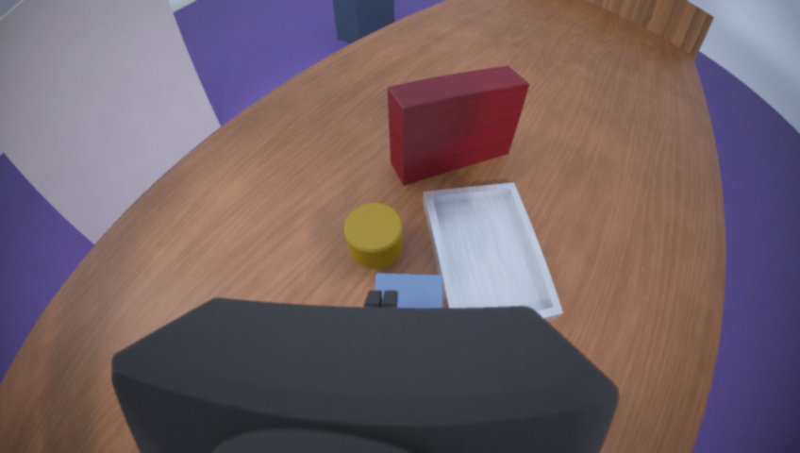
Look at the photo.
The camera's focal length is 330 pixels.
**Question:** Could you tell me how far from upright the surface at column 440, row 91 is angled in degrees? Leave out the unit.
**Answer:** 90

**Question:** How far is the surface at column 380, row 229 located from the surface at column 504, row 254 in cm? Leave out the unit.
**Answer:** 8.6

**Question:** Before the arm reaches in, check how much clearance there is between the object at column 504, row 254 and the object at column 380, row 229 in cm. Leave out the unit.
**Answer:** 2.0

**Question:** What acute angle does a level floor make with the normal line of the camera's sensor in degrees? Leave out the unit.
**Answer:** 57

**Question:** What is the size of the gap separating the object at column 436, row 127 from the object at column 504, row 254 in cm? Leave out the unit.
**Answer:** 2.0

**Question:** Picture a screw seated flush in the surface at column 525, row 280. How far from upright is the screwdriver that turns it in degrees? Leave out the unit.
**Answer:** 0

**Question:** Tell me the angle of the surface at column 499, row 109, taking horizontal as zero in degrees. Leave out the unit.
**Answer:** 90

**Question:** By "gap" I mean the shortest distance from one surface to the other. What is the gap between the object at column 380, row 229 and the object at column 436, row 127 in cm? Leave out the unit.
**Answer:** 3.8

